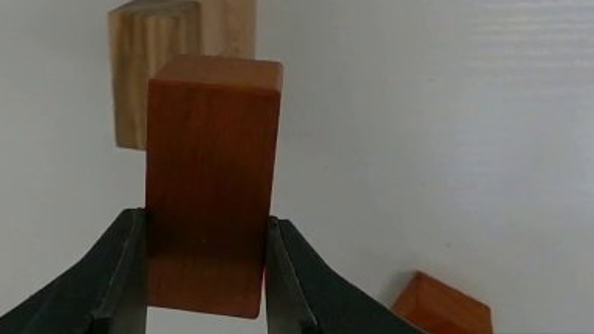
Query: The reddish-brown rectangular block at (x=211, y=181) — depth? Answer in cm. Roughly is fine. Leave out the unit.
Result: 14
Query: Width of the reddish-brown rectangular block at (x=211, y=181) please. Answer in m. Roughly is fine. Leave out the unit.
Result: 0.03
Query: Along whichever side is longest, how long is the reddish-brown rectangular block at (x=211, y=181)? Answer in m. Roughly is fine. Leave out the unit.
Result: 0.06
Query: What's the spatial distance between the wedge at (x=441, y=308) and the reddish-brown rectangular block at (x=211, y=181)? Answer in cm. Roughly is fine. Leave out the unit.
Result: 22
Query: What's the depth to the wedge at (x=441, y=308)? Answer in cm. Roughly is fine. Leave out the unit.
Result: 31
